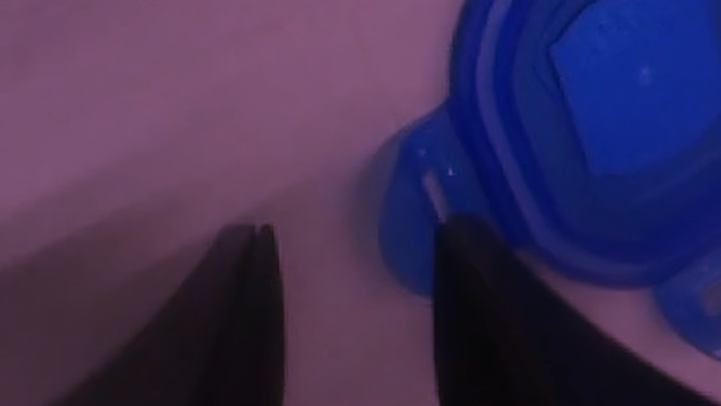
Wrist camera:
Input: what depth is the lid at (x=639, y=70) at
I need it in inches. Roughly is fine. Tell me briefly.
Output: Looks like 7 in.
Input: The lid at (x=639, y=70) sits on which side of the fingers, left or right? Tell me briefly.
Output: Pretty sure it's right.
